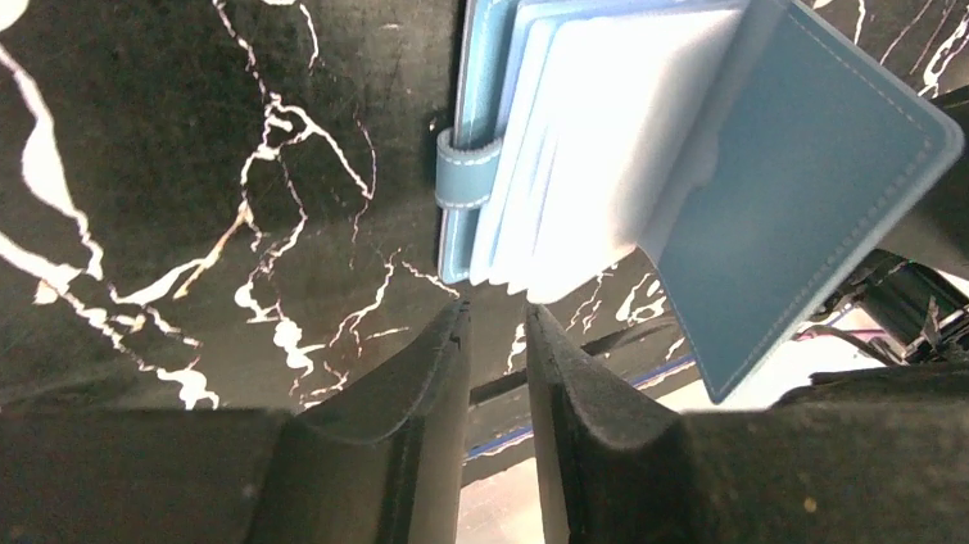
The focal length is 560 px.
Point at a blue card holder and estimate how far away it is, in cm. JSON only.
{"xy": [792, 190], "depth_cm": 13.8}
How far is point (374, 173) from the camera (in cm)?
14.9
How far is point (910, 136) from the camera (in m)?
0.11
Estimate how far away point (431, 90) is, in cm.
13.8
